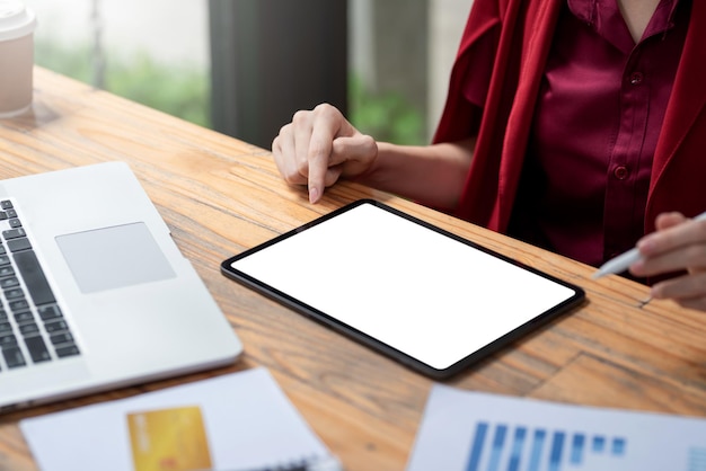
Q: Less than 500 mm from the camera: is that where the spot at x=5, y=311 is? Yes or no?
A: No.
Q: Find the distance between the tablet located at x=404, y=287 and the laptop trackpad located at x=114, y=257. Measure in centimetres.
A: Approximately 24.4 cm.
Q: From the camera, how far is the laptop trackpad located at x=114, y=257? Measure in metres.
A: Approximately 1.313 m.
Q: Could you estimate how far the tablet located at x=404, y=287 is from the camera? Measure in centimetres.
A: Approximately 128.7 cm.
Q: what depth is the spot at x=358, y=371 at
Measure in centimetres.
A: Approximately 119.0 cm.
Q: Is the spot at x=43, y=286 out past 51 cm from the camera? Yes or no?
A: Yes.
